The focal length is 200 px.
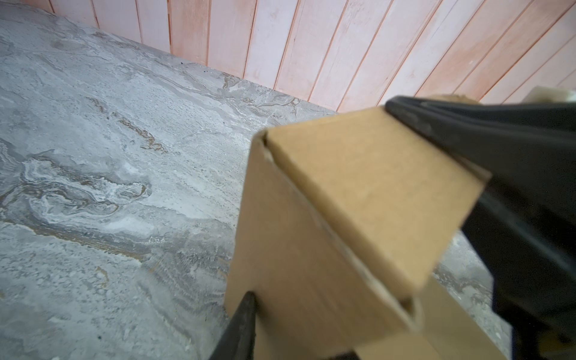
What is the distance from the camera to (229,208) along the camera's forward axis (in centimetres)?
21.2

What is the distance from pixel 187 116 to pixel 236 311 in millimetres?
267

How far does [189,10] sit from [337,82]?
0.284 metres

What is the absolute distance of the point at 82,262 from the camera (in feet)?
0.485

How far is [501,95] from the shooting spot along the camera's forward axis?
415mm

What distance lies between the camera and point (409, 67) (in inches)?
15.13

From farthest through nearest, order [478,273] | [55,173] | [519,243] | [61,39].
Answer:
[61,39] > [478,273] > [55,173] > [519,243]

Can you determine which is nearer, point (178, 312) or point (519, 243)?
point (519, 243)

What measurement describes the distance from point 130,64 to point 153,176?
0.726ft

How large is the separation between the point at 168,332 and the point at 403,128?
7.15 inches

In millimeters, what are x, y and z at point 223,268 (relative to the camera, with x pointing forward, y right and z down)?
(175, -51, 69)

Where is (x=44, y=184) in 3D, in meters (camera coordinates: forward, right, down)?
(0.172, -0.203, 0.000)

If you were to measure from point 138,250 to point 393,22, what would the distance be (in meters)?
0.465

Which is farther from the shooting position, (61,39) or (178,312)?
(61,39)

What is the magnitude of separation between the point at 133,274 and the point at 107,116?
0.609 ft

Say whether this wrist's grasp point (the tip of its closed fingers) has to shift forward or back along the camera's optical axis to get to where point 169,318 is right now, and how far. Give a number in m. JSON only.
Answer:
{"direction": "forward", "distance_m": 0.049}

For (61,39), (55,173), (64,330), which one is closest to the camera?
(64,330)

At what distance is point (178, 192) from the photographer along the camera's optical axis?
0.206 metres

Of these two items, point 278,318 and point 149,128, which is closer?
point 278,318

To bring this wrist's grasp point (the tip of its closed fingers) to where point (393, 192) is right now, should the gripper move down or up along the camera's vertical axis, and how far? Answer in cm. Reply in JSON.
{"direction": "up", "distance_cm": 4.8}

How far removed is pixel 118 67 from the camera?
0.976 feet

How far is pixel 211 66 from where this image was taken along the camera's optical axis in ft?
1.272

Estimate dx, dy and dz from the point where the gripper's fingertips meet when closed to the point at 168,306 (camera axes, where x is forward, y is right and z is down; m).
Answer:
(0.053, -0.084, 0.034)

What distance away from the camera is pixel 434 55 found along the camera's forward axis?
0.370m

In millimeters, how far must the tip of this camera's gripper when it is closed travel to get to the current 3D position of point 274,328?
13

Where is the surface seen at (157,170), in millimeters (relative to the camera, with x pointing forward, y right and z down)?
(214, -133, -14)

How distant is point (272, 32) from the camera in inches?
13.81
